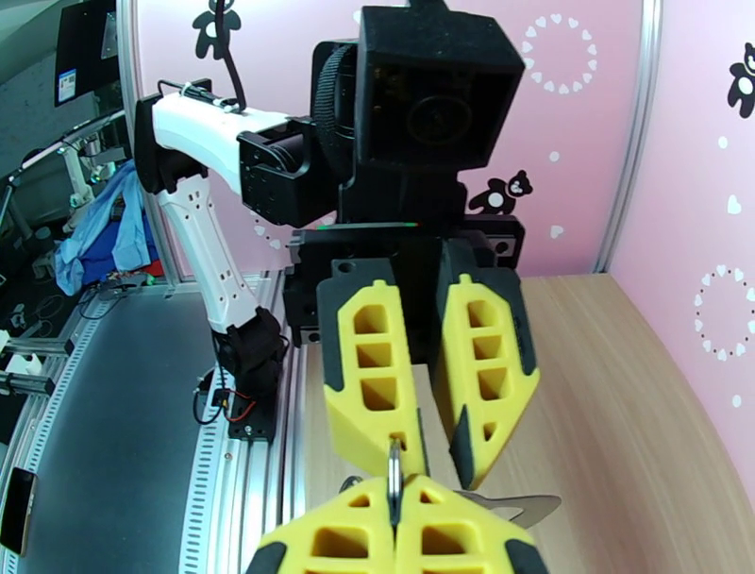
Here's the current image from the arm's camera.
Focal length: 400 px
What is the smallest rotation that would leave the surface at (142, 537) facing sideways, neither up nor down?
90°
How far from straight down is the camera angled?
53°
